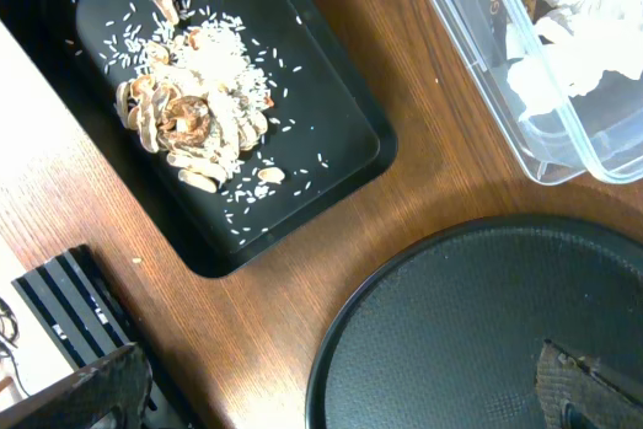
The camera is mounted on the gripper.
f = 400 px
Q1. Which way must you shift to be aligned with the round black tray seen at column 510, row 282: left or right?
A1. right

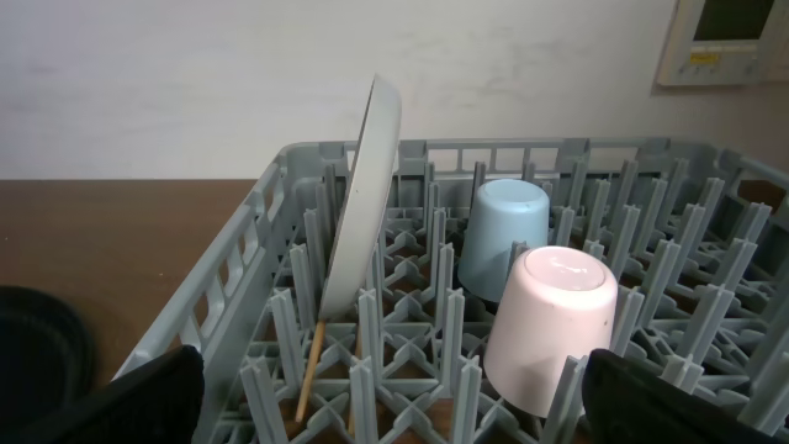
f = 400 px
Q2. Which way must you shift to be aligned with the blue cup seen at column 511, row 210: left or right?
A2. right

